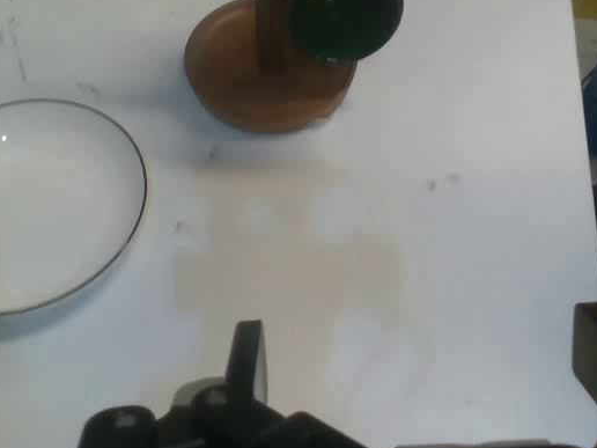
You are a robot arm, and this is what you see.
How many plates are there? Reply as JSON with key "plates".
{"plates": 1}

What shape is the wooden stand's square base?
It's round, not square.

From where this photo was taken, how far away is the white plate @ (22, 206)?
53.4 cm

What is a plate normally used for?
It is normally used for serving and eating food.

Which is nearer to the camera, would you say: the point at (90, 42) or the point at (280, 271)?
the point at (280, 271)

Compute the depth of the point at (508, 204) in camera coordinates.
55.2 cm

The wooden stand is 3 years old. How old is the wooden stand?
3 years old

